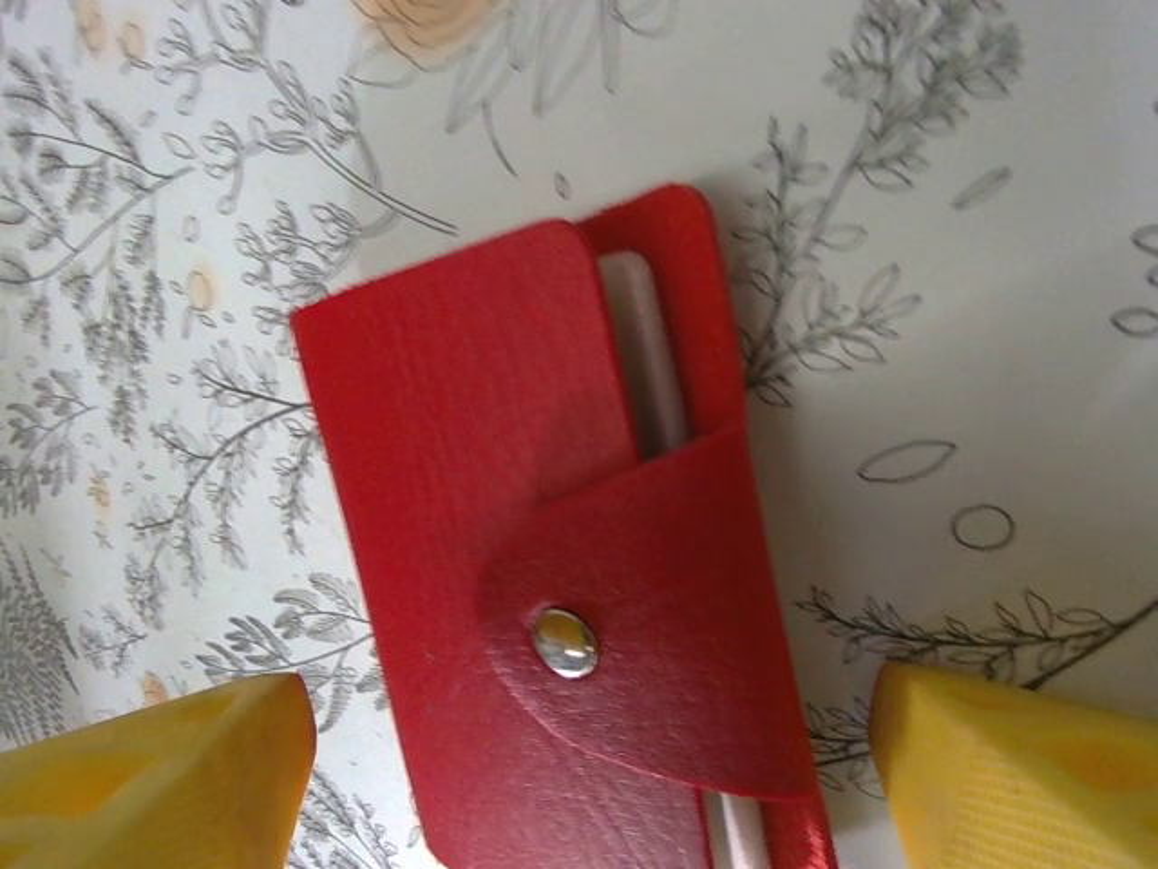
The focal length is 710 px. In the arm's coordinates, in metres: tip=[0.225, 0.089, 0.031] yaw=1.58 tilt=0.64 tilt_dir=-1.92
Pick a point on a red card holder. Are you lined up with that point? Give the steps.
Red card holder: at (500, 496)
Where the gripper would land if it went straight down: (593, 703)
Error right in the picture: about -0.014 m
Error up in the picture: about 0.027 m
Picture right, in the arm's axes = (cos(yaw), sin(yaw)) = (cos(1.58), sin(1.58)) = (-0.009, 1.000)
Picture up, in the arm's axes = (-sin(yaw), cos(yaw)) = (-1.000, -0.009)
Move = error right * picture right + error up * picture up = -0.014 * (-0.009, 1.000) + 0.027 * (-1.000, -0.009) = (-0.027, -0.014) m
New position = tip + move = (0.225, 0.089) + (-0.027, -0.014) = (0.198, 0.075) m
Length of the move = sqrt((-0.027)^2 + (-0.014)^2) = 0.030 m
Lined up (within 0.02 m)? 0.030 >= 0.02, so no
